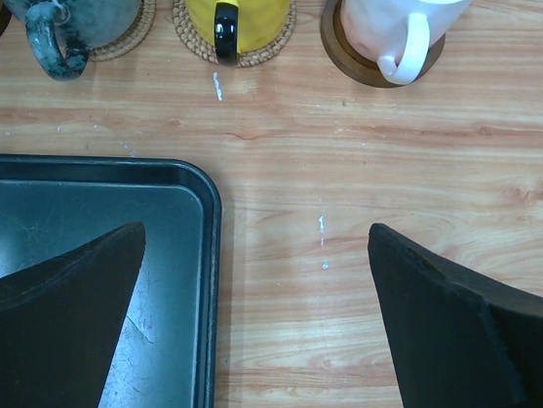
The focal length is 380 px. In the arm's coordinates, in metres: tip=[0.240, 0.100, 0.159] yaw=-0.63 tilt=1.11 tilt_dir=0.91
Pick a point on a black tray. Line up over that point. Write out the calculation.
Black tray: at (32, 208)
Where the gripper would land: (252, 254)
Offset right in the image: about -0.169 m
Offset up in the image: about 0.034 m
Image right, in the arm's axes = (cos(yaw), sin(yaw)) = (cos(-0.63), sin(-0.63)) = (0.808, -0.589)
Image up, in the arm's axes = (-sin(yaw), cos(yaw)) = (0.589, 0.808)
Move = offset right * image right + offset up * image up = -0.169 * (0.808, -0.589) + 0.034 * (0.589, 0.808) = (-0.117, 0.127) m
Goal = tip + move = (0.240, 0.100) + (-0.117, 0.127) = (0.123, 0.227) m
Distance to move = sqrt((-0.117)^2 + 0.127^2) = 0.173 m
Lined up to begin with (within 0.02 m)? 0.173 >= 0.02, so no
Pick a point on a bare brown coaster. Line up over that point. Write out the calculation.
Bare brown coaster: at (346, 59)
Where the gripper would land: (252, 254)
Offset right in the image: about 0.077 m
Offset up in the image: about 0.161 m
Image right, in the arm's axes = (cos(yaw), sin(yaw)) = (cos(-0.63), sin(-0.63)) = (0.808, -0.589)
Image up, in the arm's axes = (-sin(yaw), cos(yaw)) = (0.589, 0.808)
Move = offset right * image right + offset up * image up = 0.077 * (0.808, -0.589) + 0.161 * (0.589, 0.808) = (0.157, 0.085) m
Goal = tip + move = (0.240, 0.100) + (0.157, 0.085) = (0.397, 0.185) m
Distance to move = sqrt(0.157^2 + 0.085^2) = 0.179 m
Lined up to begin with (within 0.02 m)? 0.179 >= 0.02, so no
